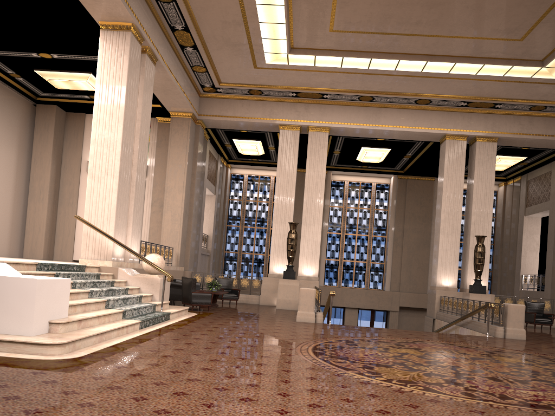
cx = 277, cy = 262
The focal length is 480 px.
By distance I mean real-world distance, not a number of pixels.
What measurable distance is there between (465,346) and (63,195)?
1445 cm

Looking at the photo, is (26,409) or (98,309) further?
(98,309)

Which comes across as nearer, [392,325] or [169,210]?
[169,210]

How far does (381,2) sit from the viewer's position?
1090 cm

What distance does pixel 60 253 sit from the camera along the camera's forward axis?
1708cm

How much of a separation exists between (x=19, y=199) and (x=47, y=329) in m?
12.5

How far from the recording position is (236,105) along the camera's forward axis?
16.8 metres

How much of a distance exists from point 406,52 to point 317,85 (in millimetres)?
3292

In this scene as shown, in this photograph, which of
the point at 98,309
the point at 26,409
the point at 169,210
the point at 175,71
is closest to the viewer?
the point at 26,409

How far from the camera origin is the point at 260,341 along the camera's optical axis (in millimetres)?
7531

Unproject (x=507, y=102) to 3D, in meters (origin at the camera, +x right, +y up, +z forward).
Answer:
(7.45, 5.22, 15.50)

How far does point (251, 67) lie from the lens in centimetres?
1454

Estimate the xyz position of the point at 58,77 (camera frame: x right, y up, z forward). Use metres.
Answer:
(-6.40, 5.44, 13.98)

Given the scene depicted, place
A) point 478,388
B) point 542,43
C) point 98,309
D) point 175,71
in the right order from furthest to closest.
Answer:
point 175,71, point 542,43, point 98,309, point 478,388

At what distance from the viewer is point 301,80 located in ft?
50.1

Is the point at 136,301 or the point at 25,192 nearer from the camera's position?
the point at 136,301

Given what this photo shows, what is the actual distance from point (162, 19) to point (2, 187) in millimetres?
7774

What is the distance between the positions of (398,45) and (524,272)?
1275 cm

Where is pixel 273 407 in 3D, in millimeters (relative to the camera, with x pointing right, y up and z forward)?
(-28, -1165, 3855)

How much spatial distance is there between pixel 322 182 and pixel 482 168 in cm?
552

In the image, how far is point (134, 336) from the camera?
7.01 meters

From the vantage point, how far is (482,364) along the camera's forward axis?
22.9ft

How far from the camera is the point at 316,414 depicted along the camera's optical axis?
3.73 meters
